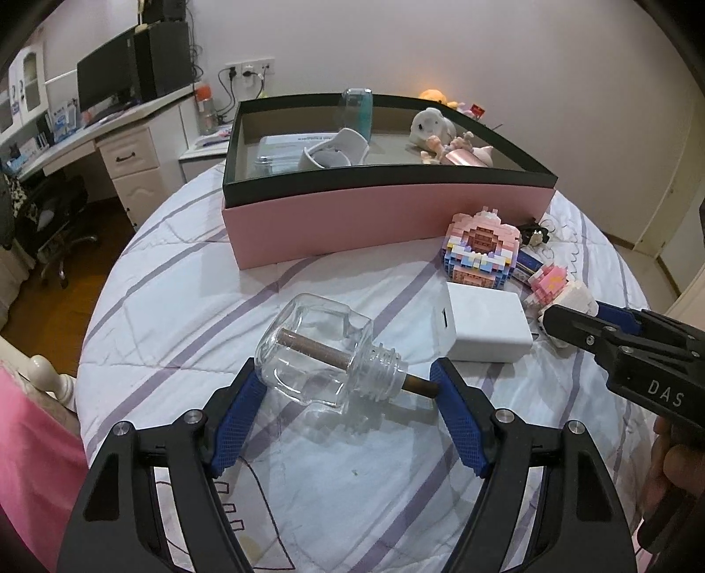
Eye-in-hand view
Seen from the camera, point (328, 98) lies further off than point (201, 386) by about 0.174 m.
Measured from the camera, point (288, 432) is 0.103 m away.
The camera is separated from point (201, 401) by 0.106 m.
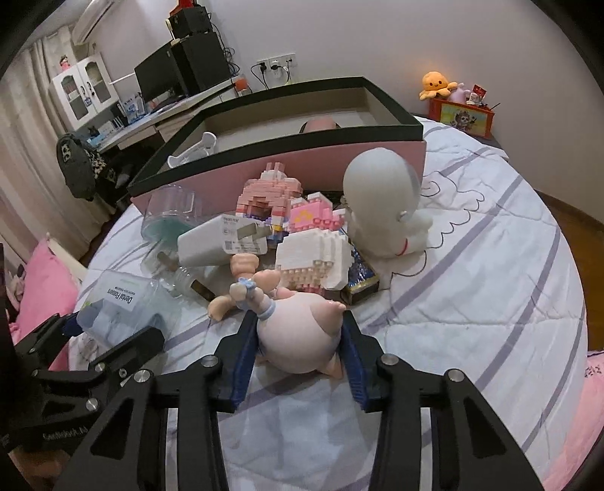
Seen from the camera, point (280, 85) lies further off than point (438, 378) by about 1.047 m.
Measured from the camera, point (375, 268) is 0.140 m away.
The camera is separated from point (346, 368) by 0.093 m.
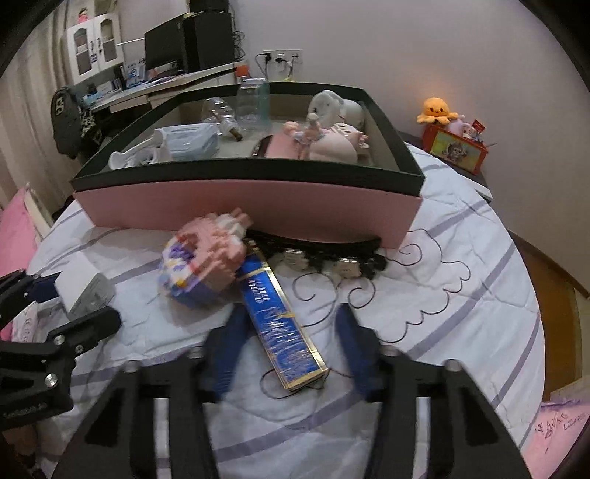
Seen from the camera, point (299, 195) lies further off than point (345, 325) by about 0.021 m.
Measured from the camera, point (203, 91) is 0.259 m away.
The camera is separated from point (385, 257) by 0.131 m.
